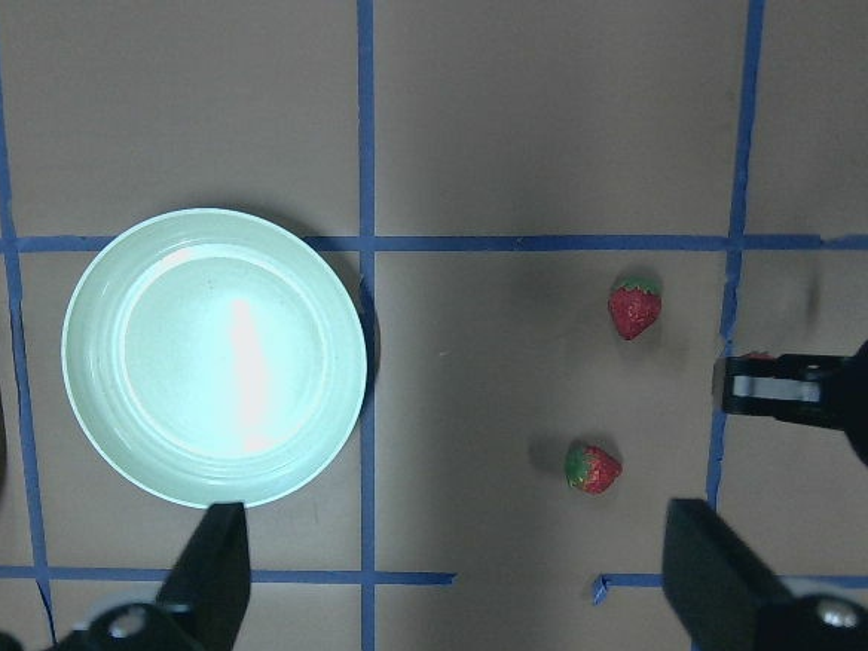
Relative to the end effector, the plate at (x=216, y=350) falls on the left.
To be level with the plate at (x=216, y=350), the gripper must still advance 30.5 centimetres.
